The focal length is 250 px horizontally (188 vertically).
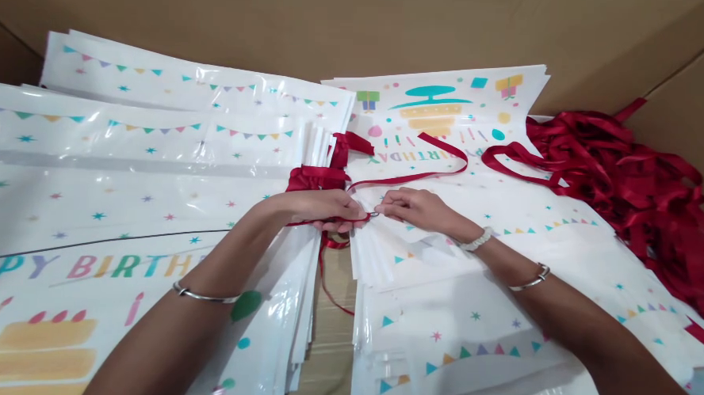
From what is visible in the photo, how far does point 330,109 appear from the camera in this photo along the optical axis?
40.1 centimetres

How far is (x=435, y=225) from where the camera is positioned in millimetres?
314

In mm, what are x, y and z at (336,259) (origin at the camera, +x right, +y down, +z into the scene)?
(-19, 115, 375)

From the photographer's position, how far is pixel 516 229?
0.343 meters

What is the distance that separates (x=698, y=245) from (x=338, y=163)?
609mm

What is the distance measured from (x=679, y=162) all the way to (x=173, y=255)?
830mm

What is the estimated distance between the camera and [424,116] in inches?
19.08

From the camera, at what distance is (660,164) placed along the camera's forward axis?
0.355 m

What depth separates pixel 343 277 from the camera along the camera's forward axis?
0.357m

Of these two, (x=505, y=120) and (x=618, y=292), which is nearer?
(x=618, y=292)

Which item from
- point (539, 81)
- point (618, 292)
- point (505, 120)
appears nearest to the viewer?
point (618, 292)

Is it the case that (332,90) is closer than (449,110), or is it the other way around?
(332,90)

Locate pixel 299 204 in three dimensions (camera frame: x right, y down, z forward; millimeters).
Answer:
(-54, 8, 289)

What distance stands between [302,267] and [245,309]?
0.076 meters

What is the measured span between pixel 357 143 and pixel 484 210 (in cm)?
26.7

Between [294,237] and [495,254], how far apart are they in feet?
0.853

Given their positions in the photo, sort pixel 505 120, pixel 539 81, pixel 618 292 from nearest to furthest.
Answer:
pixel 618 292 < pixel 539 81 < pixel 505 120

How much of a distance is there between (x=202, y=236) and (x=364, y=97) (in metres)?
0.396

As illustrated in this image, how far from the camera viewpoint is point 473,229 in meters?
0.300

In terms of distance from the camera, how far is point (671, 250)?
31.9 centimetres

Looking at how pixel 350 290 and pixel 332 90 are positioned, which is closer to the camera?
pixel 350 290

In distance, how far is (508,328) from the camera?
276mm

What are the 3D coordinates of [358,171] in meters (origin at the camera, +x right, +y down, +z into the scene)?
(0.013, -0.060, 0.427)
